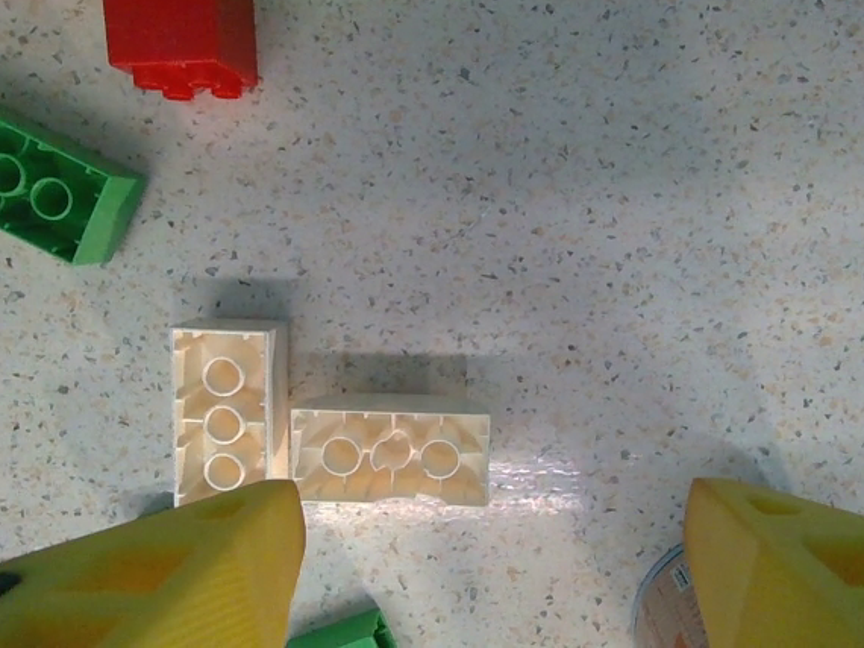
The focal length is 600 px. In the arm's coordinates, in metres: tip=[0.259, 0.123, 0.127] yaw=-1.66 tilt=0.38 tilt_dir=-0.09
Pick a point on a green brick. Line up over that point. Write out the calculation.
Green brick: pixel (58, 191)
Spot straight below the gripper: (491, 362)
Gap right in the picture ≈ -0.137 m
Gap up in the picture ≈ 0.060 m
Picture right, in the arm's axes = (cos(yaw), sin(yaw)) = (cos(-1.66), sin(-1.66)) = (-0.089, -0.996)
Picture up, in the arm's axes = (-sin(yaw), cos(yaw)) = (0.996, -0.089)
Move = gap right × picture right + gap up × picture up = -0.137 × (-0.089, -0.996) + 0.060 × (0.996, -0.089) = (0.072, 0.131) m
Target = tip + move = (0.259, 0.123) + (0.072, 0.131) = (0.331, 0.254) m
Length of the move = √(0.072² + 0.131²) = 0.149 m
Lined up before the move (within 0.02 m)? 0.149 ≥ 0.02, so no
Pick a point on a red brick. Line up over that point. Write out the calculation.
Red brick: pixel (176, 6)
Spot straight below the gripper: (491, 362)
Gap right in the picture ≈ -0.088 m
Gap up in the picture ≈ 0.110 m
Picture right, in the arm's axes = (cos(yaw), sin(yaw)) = (cos(-1.66), sin(-1.66)) = (-0.089, -0.996)
Picture up, in the arm's axes = (-sin(yaw), cos(yaw)) = (0.996, -0.089)
Move = gap right × picture right + gap up × picture up = -0.088 × (-0.089, -0.996) + 0.110 × (0.996, -0.089) = (0.117, 0.078) m
Target = tip + move = (0.259, 0.123) + (0.117, 0.078) = (0.376, 0.201) m
Length of the move = √(0.117² + 0.078²) = 0.141 m
Lined up before the move (within 0.02 m)? 0.141 ≥ 0.02, so no
